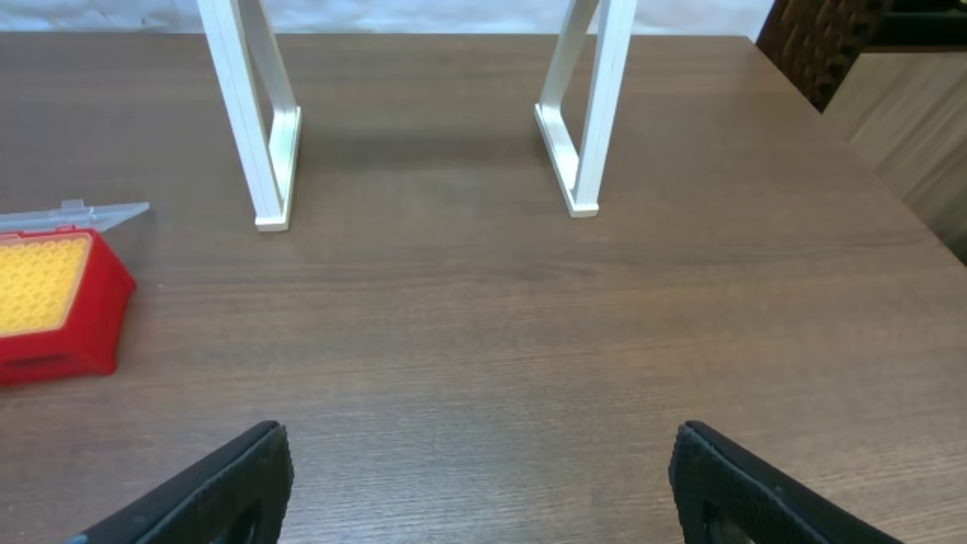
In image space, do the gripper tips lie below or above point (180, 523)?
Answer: above
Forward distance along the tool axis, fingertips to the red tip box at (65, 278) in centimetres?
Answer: 20.6
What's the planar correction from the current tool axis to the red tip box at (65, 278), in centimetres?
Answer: 27.4 to the left; 7.6 down
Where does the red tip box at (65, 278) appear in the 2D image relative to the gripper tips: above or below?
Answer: above
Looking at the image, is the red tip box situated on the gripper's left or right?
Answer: left
